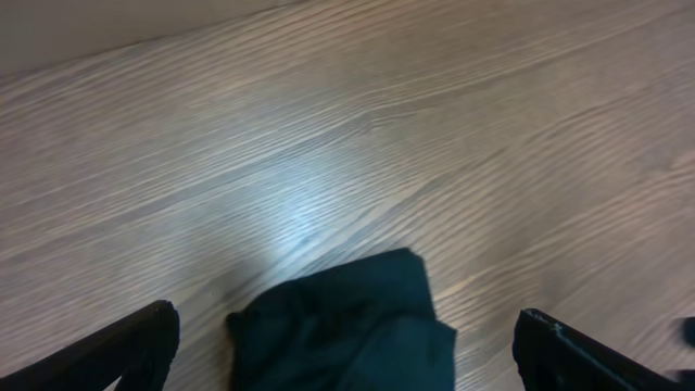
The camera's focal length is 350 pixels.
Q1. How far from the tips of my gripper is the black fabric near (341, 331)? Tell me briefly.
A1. The black fabric near (341, 331) sits 26 centimeters from the gripper's fingertips.

